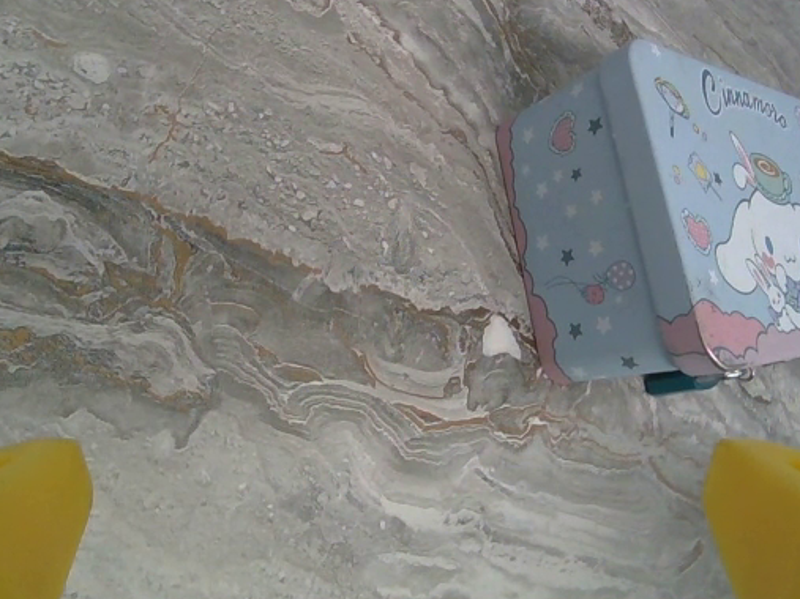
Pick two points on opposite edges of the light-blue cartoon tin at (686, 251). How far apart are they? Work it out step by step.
True size ≈ 12.4 cm
Opposite edges: (629, 44), (720, 374)
Apparent size = √((720 - 629)² + (374 - 44)²) = 342 px
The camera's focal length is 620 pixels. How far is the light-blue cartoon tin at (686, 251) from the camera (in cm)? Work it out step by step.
Depth = focal length × true size / apparent size = 620 × 12.4 / 342 = 22.5 cm
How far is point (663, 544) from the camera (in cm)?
28.0
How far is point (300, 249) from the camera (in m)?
0.214
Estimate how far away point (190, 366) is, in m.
0.181
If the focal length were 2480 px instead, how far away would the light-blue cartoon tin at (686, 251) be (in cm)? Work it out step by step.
Depth = focal length × true size / apparent size = 2480 × 12.4 / 342 = 89.9 cm
